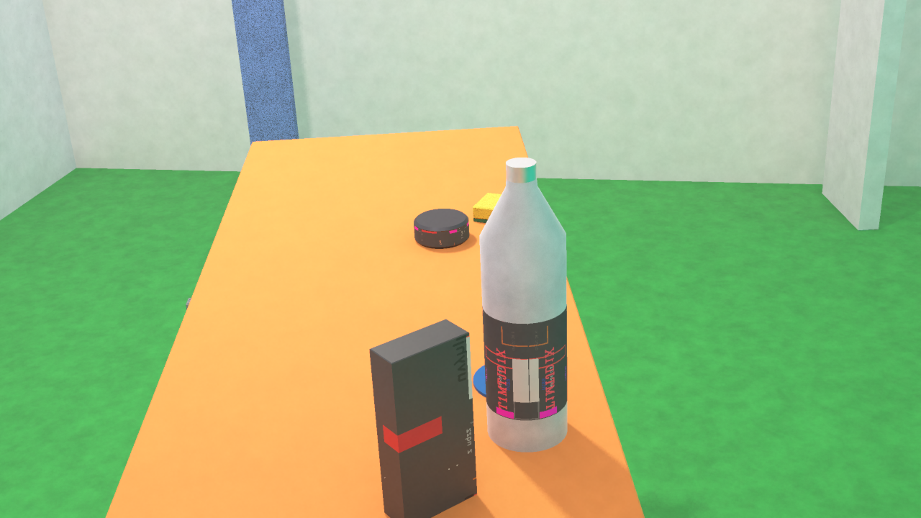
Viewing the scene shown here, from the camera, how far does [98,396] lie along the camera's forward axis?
3.121m

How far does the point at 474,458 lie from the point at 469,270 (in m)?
0.535

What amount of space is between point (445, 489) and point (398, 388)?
5.51 inches

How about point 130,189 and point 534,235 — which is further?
point 130,189

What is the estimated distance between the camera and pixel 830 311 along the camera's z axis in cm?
338.3

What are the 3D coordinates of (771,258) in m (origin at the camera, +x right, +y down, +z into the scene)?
(1.070, -0.001, 3.748)

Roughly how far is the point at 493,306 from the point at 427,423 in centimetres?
14.8

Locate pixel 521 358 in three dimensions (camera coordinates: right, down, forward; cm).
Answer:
(6.2, 10.2, 111.3)

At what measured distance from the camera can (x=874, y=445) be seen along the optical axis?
2.728m

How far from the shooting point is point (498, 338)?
1116 mm

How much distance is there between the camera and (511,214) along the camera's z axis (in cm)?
106.9

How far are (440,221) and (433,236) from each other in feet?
0.099

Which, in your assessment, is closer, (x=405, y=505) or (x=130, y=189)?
(x=405, y=505)

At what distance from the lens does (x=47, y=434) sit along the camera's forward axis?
9.670ft

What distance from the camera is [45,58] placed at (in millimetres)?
4687

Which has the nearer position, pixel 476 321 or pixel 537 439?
pixel 537 439

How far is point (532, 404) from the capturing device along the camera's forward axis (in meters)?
1.136
